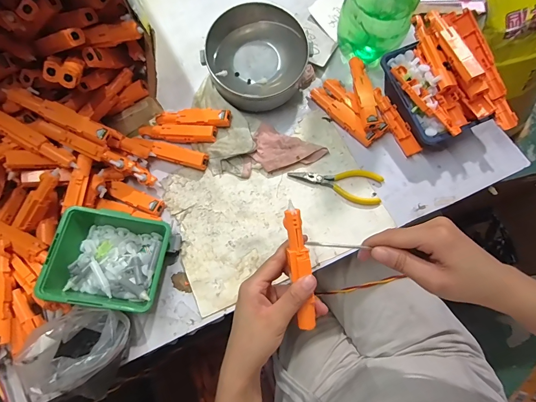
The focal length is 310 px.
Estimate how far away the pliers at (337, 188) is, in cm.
44.5
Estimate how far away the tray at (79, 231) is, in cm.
38.9
